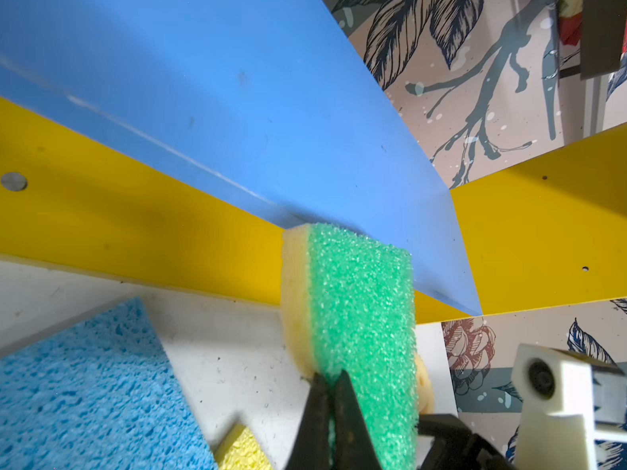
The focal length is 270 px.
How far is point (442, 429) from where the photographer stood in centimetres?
18.8

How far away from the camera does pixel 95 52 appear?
0.229ft

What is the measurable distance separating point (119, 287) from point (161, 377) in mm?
61

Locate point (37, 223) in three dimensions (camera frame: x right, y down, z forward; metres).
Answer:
(-0.149, -0.006, 0.155)

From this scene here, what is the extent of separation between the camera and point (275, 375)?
25.7 centimetres

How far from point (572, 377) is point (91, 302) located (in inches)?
11.24

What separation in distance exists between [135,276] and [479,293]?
406 mm

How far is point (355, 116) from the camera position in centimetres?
20.3

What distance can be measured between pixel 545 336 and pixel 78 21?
2.673 ft

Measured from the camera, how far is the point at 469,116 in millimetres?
572

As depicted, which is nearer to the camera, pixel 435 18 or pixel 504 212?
pixel 504 212

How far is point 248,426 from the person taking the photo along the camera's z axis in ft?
0.737

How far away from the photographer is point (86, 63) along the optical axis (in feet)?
0.221

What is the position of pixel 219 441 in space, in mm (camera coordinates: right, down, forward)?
(-68, 142, 205)

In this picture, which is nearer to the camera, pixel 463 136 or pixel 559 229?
pixel 559 229

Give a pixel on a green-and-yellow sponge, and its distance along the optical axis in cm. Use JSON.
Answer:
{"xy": [358, 326], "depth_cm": 10.2}

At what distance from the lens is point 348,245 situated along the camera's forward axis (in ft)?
0.360

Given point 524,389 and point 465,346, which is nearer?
point 524,389
